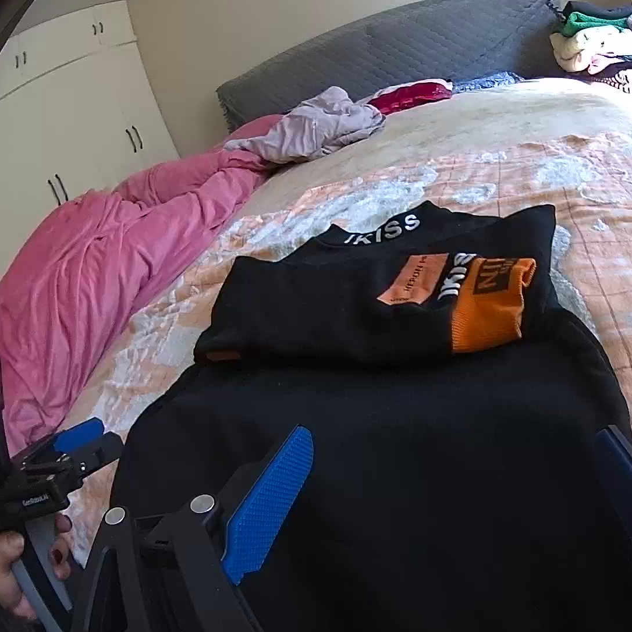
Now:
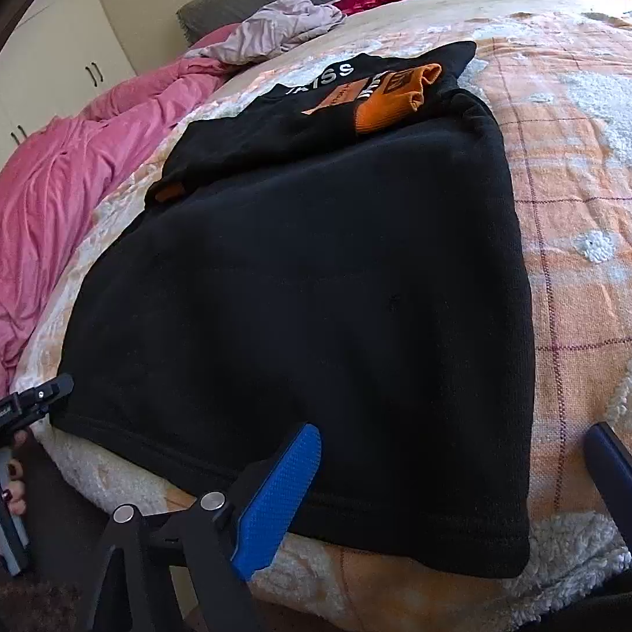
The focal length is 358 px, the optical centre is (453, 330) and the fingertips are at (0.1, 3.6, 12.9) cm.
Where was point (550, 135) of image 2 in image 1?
out of view
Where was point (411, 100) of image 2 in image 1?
[516, 323]
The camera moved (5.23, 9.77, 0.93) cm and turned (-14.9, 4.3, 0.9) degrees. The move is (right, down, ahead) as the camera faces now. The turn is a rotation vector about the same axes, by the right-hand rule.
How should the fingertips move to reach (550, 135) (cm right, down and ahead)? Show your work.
Match in image 1: out of view, so can't triangulate
Depth by eye ~ 18.2 cm
Right of the camera ~ 5.7 cm
Down from the camera ~ -11.5 cm
Offset = (right, down, depth) - fingertips = (5.7, -11.5, 18.2) - (0.1, 3.6, 12.9) = (5.6, -15.1, 5.3) cm
Between the fingers? no
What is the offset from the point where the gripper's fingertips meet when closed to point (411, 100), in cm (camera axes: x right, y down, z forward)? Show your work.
Match in image 1: (516, 323)
Lens distortion: too large to triangulate
Depth by eye ~ 21.3 cm
Right of the camera ~ -3.0 cm
Down from the camera ~ -16.2 cm
Offset = (right, down, depth) - fingertips = (-3.0, -16.2, 21.3) - (0.1, 3.6, 12.9) = (-3.1, -19.8, 8.4) cm
Between the fingers? no
